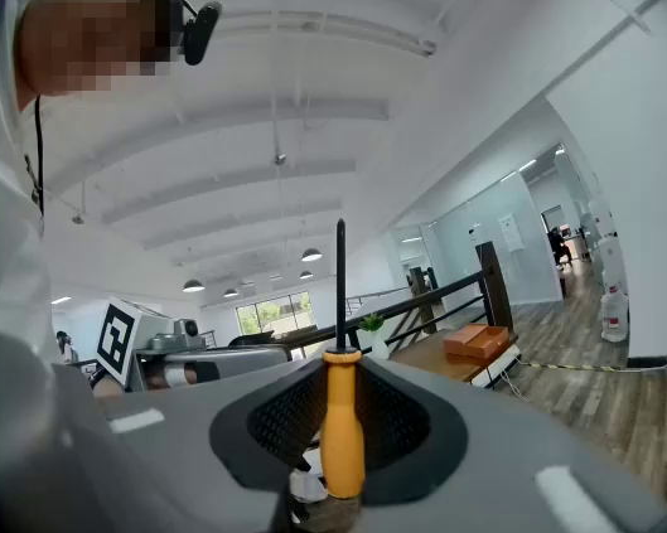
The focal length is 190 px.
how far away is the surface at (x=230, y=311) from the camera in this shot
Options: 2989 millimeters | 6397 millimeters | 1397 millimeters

6397 millimeters

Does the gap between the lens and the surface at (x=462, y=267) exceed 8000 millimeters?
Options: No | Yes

No

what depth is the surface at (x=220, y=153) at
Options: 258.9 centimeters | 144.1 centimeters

258.9 centimeters

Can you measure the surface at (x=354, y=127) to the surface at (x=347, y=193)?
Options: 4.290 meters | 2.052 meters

2.052 meters

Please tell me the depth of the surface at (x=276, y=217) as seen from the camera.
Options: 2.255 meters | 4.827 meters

4.827 meters

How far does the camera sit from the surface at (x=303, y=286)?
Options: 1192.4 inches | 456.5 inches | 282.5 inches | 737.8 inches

282.5 inches

